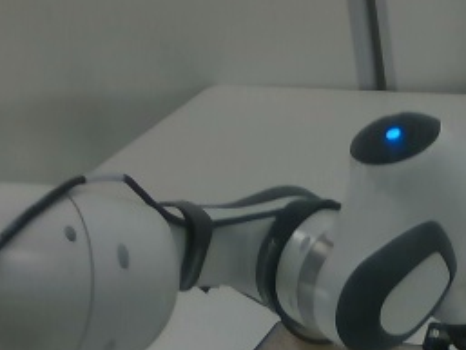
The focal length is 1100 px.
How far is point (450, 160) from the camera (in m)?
0.81
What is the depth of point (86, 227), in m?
0.63
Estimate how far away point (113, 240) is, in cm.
63.3
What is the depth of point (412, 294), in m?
0.81
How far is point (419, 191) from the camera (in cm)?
80.0
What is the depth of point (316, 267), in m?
0.81
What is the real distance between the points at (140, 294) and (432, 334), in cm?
41.6
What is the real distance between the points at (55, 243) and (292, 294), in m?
0.25
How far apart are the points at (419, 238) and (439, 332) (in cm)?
22.0
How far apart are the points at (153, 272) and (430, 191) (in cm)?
24.2
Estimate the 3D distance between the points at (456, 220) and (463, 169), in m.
0.04
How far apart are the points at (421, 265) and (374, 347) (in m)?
0.07
